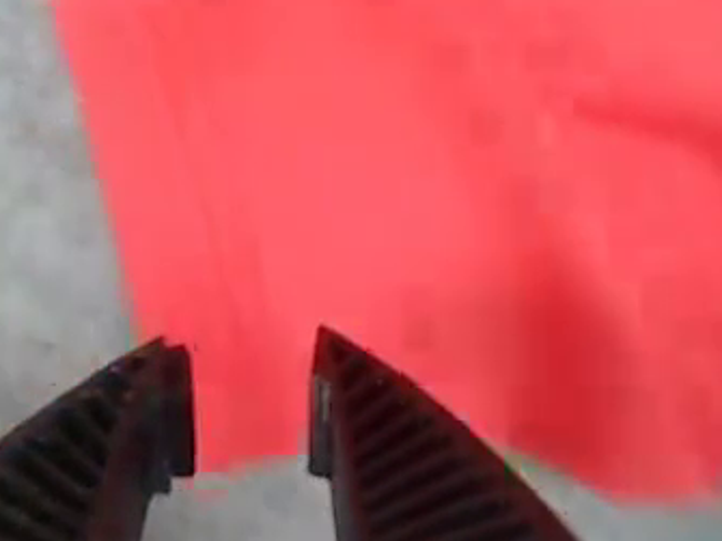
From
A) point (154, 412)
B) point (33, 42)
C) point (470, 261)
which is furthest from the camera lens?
point (470, 261)

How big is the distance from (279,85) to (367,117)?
0.016m

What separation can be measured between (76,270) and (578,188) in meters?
0.093

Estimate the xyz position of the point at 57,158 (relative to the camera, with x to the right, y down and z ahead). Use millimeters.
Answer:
(-55, -20, 171)

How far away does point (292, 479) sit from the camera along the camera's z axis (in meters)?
0.211

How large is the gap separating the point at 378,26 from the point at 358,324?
0.189 feet

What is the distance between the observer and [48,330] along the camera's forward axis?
0.190 metres

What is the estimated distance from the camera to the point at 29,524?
0.307ft

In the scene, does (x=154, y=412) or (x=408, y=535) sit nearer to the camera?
(x=408, y=535)

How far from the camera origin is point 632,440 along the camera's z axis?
0.192m

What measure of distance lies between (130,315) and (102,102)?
0.146 feet

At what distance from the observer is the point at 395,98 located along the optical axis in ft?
0.547

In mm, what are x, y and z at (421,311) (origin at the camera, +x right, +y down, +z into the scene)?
(11, 8, 188)

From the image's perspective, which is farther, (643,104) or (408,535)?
(643,104)

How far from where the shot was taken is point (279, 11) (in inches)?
6.27

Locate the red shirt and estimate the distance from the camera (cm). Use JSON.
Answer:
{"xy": [501, 119], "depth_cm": 16.8}

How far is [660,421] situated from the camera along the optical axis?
191mm

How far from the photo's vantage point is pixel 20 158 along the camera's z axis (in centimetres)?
17.1
